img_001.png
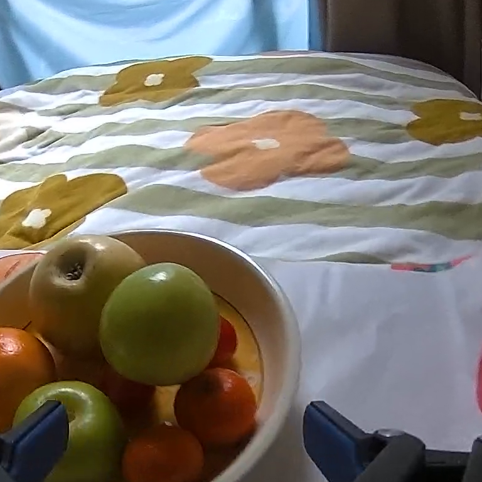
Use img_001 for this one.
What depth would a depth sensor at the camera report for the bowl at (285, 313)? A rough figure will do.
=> Around 233 mm.
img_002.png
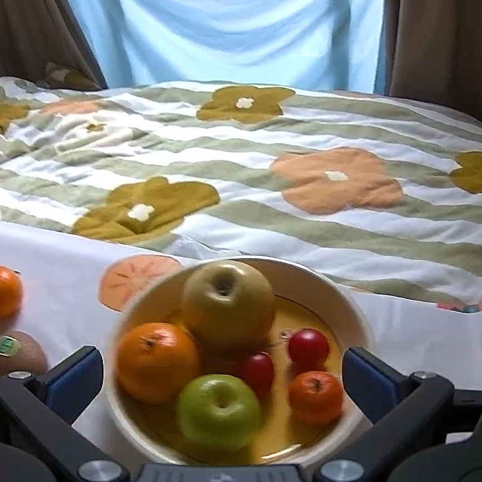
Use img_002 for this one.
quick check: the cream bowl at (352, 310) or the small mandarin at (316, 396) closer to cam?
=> The small mandarin.
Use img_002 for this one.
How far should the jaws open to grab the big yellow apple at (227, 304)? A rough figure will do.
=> Around 71 mm.
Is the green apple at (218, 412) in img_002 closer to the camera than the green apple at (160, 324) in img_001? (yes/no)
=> No.
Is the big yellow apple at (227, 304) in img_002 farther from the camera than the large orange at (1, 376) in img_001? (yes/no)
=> Yes.
